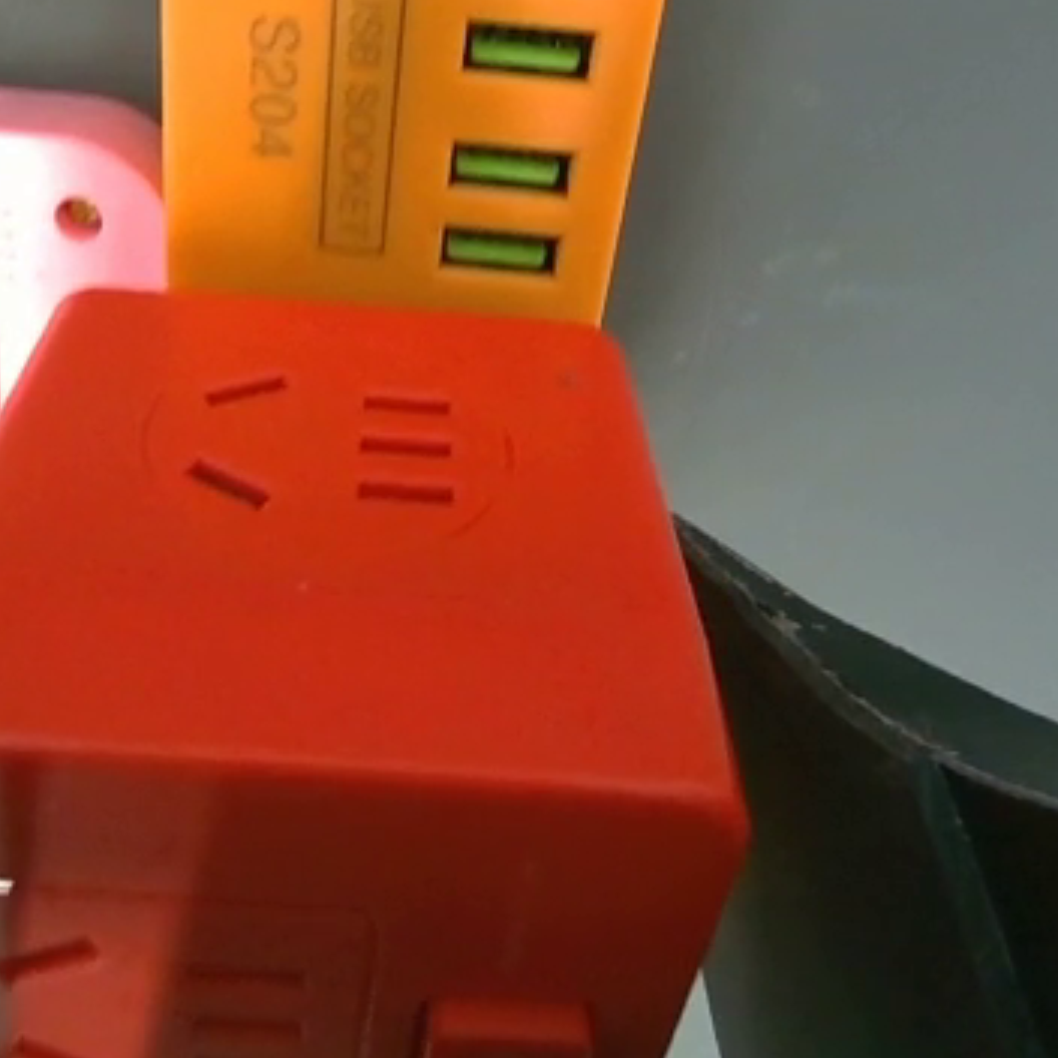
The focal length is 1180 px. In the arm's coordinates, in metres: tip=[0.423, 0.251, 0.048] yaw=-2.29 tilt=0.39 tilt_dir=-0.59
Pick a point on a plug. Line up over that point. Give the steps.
Plug: pixel (281, 749)
Where the gripper would land: (355, 536)
Gap right in the image ~ 0.000 m
Gap up in the image ~ 0.029 m, ignoring height (the point only appears below the landing spot because of the viewpoint)
Image right, in the arm's axes = (cos(yaw), sin(yaw)) = (cos(-2.29), sin(-2.29)) = (-0.659, -0.752)
Image up, in the arm's axes = (-sin(yaw), cos(yaw)) = (0.752, -0.659)
Move = gap right * image right + gap up * image up = 0.000 * (-0.659, -0.752) + 0.029 * (0.752, -0.659) = (0.022, -0.019) m
New position = tip + move = (0.423, 0.251) + (0.022, -0.019) = (0.445, 0.232) m
Distance to move = sqrt(0.022**2 + (-0.019)**2) = 0.029 m
Lined up before moving (within 0.02 m)? 0.029 >= 0.02, so no
